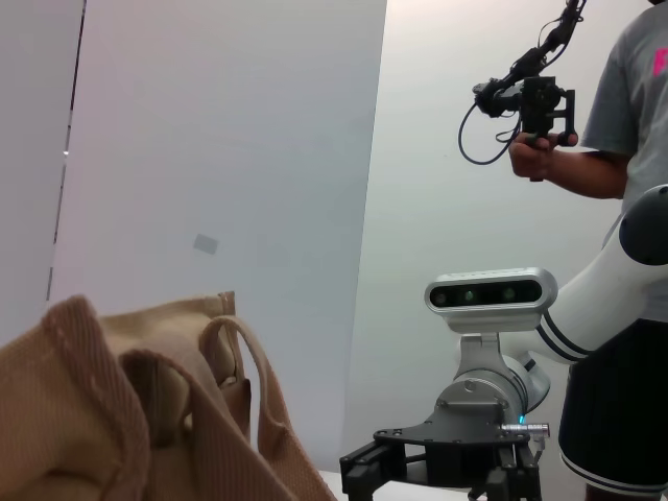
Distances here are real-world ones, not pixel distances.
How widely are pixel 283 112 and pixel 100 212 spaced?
11.40 inches

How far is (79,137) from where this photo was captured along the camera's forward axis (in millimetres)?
892

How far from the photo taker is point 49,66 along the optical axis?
841 mm

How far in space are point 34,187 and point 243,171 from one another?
0.274m

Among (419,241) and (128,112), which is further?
(419,241)

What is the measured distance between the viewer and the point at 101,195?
2.915 feet

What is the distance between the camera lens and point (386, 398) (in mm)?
1757

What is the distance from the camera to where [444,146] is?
1.762 metres

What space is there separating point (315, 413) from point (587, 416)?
1.439 feet

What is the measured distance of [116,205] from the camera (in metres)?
0.886

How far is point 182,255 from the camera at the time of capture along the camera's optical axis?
87.6 centimetres

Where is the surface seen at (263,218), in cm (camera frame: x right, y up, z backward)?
(-8.6, 4.7, -86.4)

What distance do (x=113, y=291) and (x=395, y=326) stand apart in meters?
1.011

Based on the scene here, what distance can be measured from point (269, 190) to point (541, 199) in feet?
3.542

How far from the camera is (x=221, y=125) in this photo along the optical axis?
0.871 metres

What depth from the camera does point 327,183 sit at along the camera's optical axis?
857 mm

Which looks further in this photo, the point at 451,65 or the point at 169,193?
the point at 451,65

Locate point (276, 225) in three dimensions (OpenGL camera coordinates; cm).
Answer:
(-6.9, 3.7, -86.2)

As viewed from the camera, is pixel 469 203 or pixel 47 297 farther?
pixel 469 203

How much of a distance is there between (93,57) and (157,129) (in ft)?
0.448

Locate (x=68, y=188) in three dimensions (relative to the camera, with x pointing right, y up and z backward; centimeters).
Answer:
(-36.0, 9.0, -89.3)
